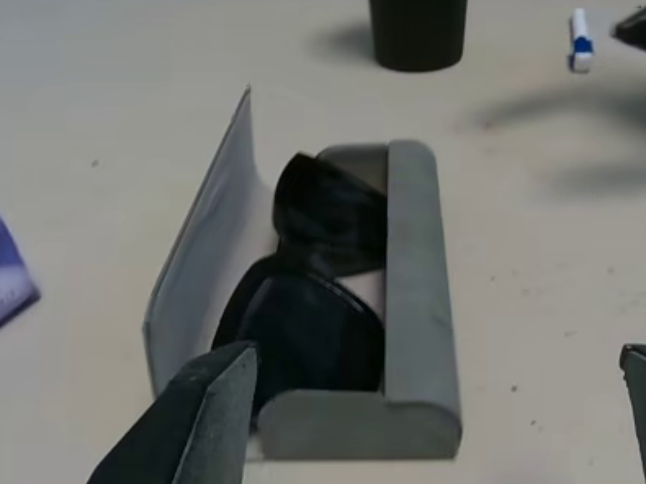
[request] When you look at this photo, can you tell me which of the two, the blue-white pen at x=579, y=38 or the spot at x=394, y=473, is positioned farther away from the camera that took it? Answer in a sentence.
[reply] The blue-white pen at x=579, y=38, it's more distant.
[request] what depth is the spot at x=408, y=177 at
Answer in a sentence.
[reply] The depth is 25.2 cm.
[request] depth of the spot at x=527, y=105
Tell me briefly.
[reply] Somewhere near 35.8 cm.
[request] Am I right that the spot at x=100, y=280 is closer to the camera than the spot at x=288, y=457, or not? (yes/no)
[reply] no
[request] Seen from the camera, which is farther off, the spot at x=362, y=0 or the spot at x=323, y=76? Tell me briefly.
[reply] the spot at x=362, y=0
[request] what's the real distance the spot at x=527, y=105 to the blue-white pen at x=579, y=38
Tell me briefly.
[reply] About 9.0 cm apart.
